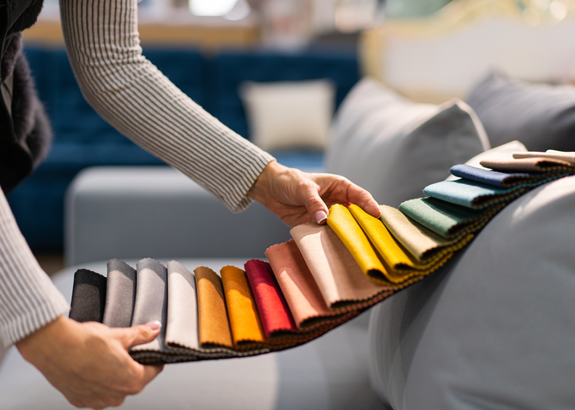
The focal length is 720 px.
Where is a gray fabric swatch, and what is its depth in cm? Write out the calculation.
Location: (151, 300)
Opposite edges: (150, 258), (152, 349)
Size in the image = √((152 - 150)² + (349 - 258)²) = 91 px
Actual size ≈ 9.9 cm
Distance from the camera = focal length · actual size / size in the image = 720 · 9.9 / 91 = 78.3 cm
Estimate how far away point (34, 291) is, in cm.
69.2
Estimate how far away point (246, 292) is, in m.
0.823
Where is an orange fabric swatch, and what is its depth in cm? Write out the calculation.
Location: (297, 285)
Opposite edges: (278, 244), (317, 324)
Size in the image = √((317 - 278)² + (324 - 244)²) = 89 px
Actual size ≈ 9.6 cm
Distance from the camera = focal length · actual size / size in the image = 720 · 9.6 / 89 = 77.7 cm
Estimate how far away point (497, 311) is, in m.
0.698
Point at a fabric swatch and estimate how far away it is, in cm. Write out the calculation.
Location: (471, 192)
Opposite edges: (423, 191), (526, 189)
Size in the image = √((526 - 423)² + (191 - 189)²) = 103 px
Actual size ≈ 10.7 cm
Distance from the camera = focal length · actual size / size in the image = 720 · 10.7 / 103 = 74.8 cm
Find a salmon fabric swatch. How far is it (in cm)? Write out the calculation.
Location: (333, 267)
Opposite edges: (299, 226), (360, 301)
Size in the image = √((360 - 299)² + (301 - 226)²) = 97 px
Actual size ≈ 10.3 cm
Distance from the camera = focal length · actual size / size in the image = 720 · 10.3 / 97 = 76.5 cm
